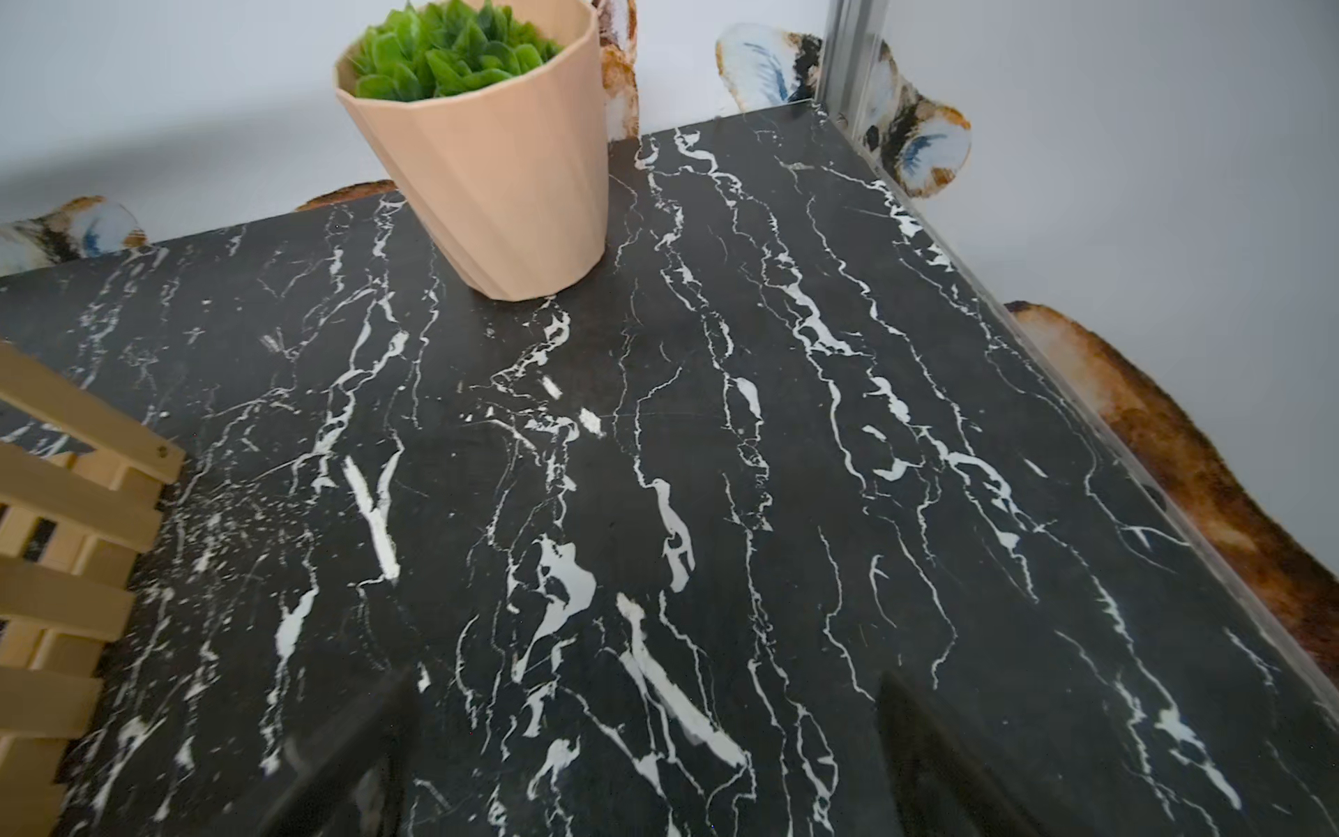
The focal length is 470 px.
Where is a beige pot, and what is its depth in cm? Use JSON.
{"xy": [495, 158], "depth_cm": 22.4}
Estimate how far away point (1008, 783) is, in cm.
6.7
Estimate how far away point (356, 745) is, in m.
0.074
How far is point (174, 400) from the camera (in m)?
0.299
